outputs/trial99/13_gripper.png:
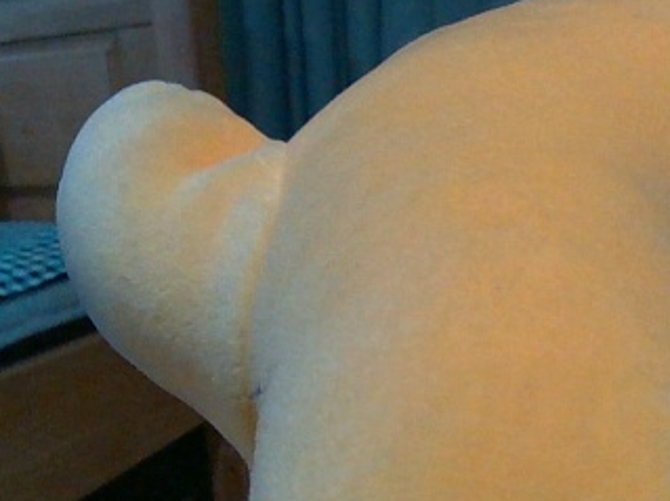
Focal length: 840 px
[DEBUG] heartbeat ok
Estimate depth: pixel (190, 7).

around 1.10 m

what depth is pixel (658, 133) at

around 0.10 m

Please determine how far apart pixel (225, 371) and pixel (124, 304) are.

around 0.02 m

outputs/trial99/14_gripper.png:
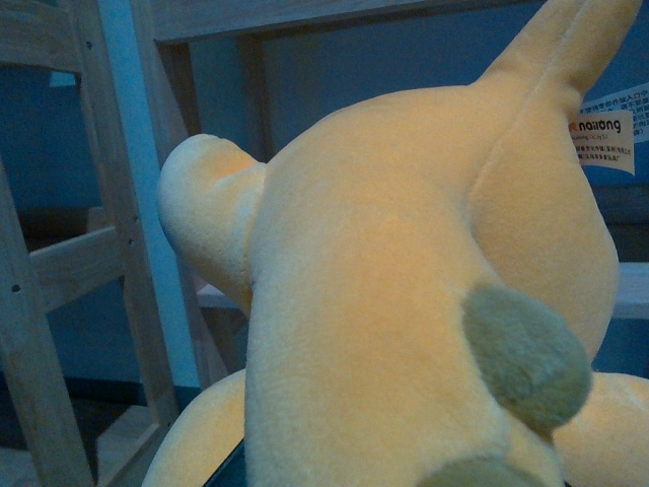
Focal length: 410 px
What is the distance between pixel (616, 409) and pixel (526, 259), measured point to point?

around 0.05 m

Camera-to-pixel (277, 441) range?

around 0.06 m

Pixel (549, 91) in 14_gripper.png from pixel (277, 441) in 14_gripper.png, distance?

around 0.13 m

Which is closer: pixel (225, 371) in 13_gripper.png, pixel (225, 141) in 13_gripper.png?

pixel (225, 371) in 13_gripper.png

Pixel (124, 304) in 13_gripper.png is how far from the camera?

around 0.12 m

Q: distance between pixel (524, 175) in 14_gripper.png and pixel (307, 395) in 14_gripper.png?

around 0.09 m

